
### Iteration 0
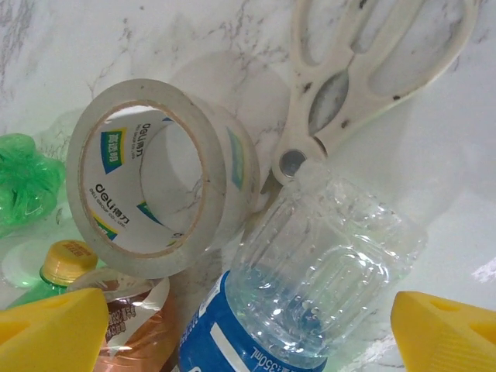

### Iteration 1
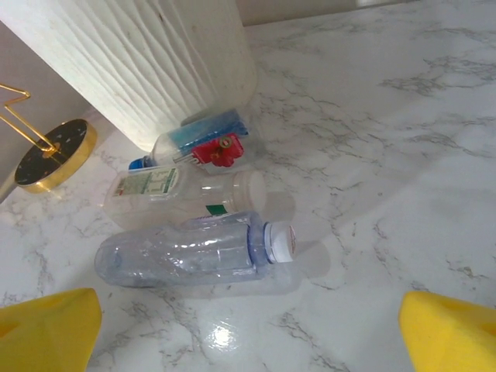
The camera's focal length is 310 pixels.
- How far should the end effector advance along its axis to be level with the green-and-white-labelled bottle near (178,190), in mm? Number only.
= 185
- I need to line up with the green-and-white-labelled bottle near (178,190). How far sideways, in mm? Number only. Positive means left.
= 66
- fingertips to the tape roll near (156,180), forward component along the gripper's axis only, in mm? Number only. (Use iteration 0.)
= 121
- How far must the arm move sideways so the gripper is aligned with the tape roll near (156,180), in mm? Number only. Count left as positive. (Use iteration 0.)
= 65
